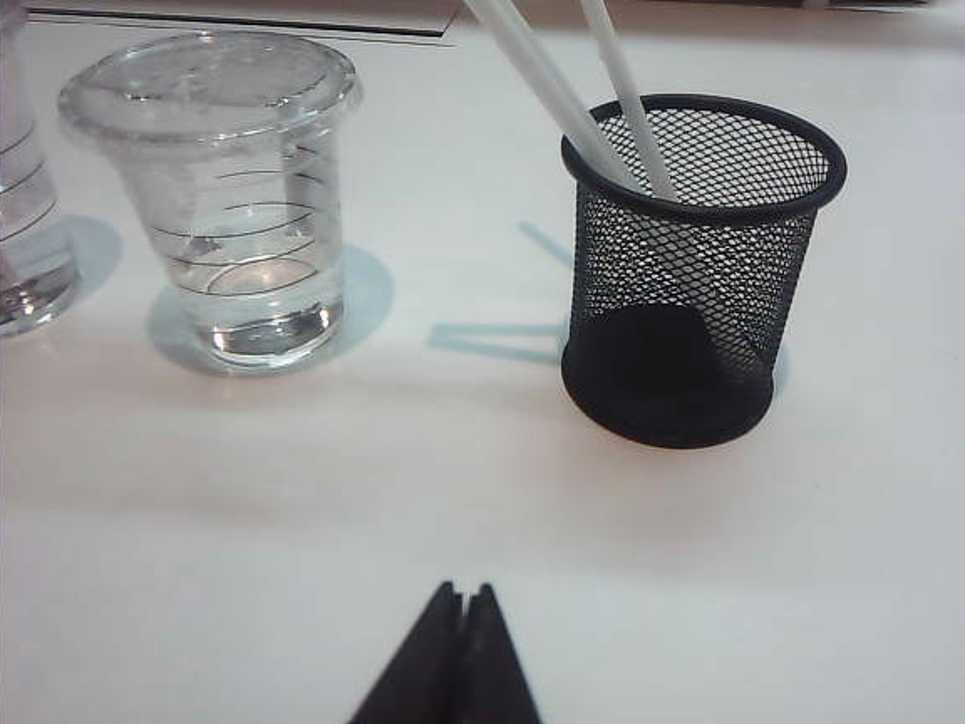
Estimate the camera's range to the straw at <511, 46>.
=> 0.219 m
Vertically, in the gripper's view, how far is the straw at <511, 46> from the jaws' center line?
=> Up 0.034 m
